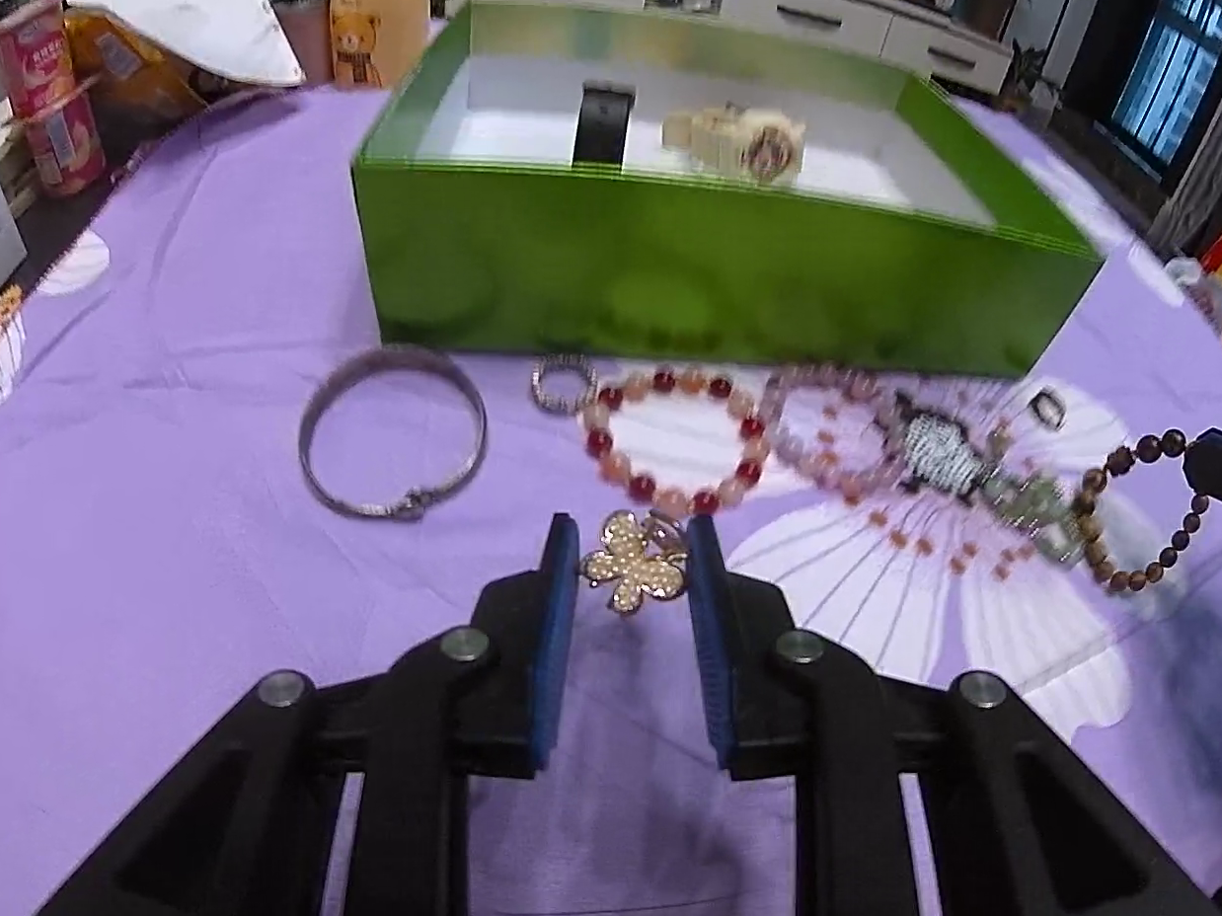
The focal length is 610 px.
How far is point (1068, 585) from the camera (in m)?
0.171
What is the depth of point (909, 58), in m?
1.786
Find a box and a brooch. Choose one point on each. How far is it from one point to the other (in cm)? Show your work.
Box: pixel (689, 273), depth ≈ 18.6 cm
Brooch: pixel (635, 563), depth ≈ 12.3 cm
Offset across the image ≈ 7.3 cm
Depth offset = 18.6 - 12.3 = 6.3 cm
Straight-line distance = √(offset across the image² + depth offset²) = √(7.3² + 6.3²) = 9.6 cm
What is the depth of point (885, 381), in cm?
22.8
